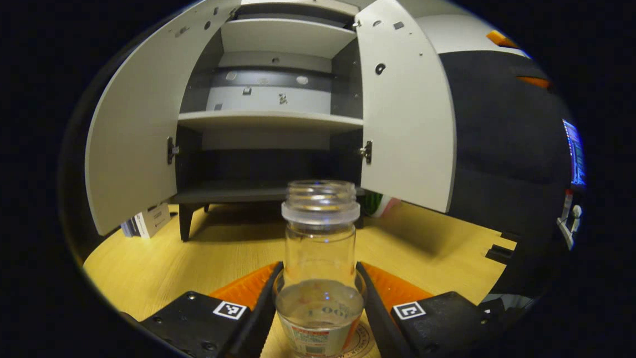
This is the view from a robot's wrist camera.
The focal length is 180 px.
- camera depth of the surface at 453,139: 8 inches.
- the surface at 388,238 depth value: 16 inches.
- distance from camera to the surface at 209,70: 16 inches.
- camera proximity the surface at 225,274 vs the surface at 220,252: The surface at 225,274.
